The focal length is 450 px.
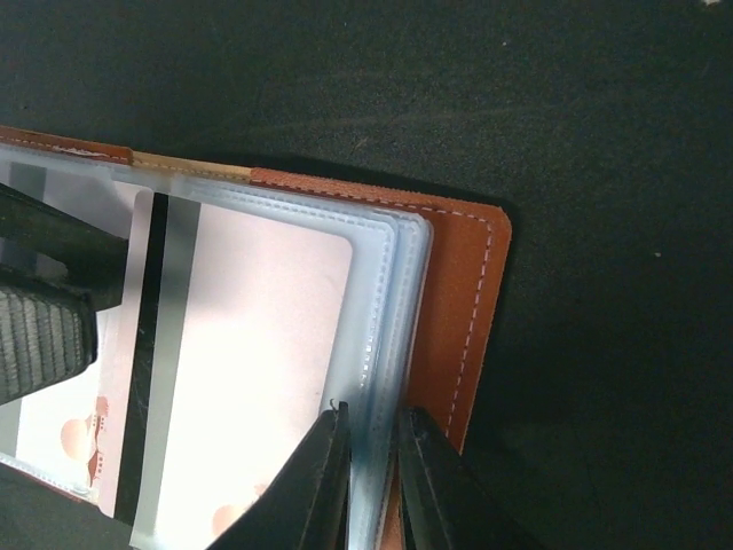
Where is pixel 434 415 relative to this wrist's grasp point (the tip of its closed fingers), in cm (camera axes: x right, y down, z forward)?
(1.3, -0.4, 0.0)

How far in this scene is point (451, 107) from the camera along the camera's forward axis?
95mm

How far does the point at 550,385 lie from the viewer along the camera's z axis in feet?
0.298

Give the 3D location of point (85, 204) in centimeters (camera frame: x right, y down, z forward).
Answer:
(-7.5, -2.0, 12.1)

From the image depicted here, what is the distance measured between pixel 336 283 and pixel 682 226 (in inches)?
2.62

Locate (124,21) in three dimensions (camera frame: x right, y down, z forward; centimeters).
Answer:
(-6.8, -7.3, 12.6)

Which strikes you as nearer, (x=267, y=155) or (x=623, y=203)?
(x=623, y=203)

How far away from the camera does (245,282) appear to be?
0.102 meters

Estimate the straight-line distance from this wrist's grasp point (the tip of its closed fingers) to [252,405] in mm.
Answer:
29

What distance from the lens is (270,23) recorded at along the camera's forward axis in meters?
0.109

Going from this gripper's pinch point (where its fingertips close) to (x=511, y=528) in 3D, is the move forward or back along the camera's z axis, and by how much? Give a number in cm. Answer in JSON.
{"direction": "back", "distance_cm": 4.2}

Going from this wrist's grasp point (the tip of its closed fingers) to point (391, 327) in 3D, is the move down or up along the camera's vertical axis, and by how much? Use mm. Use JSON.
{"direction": "up", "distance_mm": 23}

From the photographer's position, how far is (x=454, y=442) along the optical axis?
96 mm

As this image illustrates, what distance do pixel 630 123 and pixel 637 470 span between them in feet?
0.218

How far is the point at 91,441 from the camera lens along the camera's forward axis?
119 mm

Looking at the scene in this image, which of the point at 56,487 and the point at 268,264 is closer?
the point at 268,264

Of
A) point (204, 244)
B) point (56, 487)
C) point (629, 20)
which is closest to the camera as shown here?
point (629, 20)

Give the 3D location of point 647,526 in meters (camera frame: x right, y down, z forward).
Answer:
(0.055, 0.048, 0.086)

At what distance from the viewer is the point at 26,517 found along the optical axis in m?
0.154

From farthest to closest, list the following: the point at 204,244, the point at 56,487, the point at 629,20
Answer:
the point at 56,487 > the point at 204,244 > the point at 629,20

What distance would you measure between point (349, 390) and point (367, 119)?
2.37 inches

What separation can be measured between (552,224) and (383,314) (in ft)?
0.126

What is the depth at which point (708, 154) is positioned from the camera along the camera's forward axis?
0.079 meters

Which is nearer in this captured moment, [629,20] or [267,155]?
[629,20]

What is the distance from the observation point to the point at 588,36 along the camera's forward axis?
8.5 cm

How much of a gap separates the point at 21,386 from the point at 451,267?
8.4 cm
